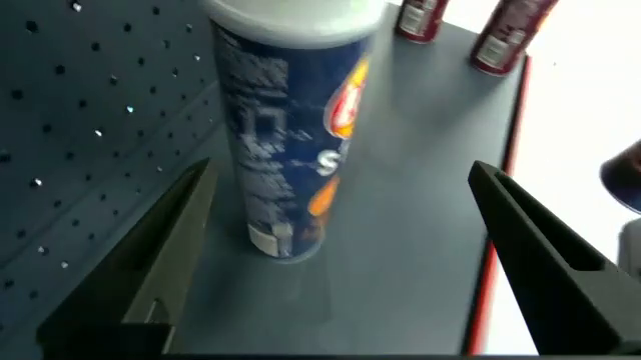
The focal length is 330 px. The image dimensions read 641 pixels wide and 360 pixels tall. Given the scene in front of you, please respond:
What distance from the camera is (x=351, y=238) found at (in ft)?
0.945

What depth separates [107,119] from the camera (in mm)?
232

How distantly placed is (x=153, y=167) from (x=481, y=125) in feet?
1.159

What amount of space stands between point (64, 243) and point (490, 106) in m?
0.455

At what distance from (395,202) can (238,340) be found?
17.9cm

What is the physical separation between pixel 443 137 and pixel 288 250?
223 millimetres

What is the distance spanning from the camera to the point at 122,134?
25.0 cm

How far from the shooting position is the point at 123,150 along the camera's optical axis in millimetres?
256

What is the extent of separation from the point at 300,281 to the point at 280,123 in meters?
0.155

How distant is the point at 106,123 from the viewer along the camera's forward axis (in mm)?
233

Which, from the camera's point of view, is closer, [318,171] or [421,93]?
[318,171]

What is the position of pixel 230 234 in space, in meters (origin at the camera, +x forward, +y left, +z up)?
(0.282, 0.076, -0.040)

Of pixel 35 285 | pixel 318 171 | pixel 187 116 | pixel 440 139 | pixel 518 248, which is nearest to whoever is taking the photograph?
pixel 518 248

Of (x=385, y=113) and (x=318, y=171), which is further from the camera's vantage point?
(x=385, y=113)

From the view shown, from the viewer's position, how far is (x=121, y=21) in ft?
0.704

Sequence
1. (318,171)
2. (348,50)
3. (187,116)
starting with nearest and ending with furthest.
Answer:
1. (348,50)
2. (318,171)
3. (187,116)

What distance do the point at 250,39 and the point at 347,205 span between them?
208mm

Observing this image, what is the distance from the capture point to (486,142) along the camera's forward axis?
36.7cm

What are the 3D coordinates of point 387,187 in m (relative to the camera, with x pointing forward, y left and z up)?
(0.322, -0.066, 0.001)

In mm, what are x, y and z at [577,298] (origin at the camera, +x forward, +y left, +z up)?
(76, -60, -26)

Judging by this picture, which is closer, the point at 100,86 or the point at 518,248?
the point at 518,248

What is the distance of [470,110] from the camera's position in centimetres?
39.9

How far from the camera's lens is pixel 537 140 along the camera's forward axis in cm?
39.7
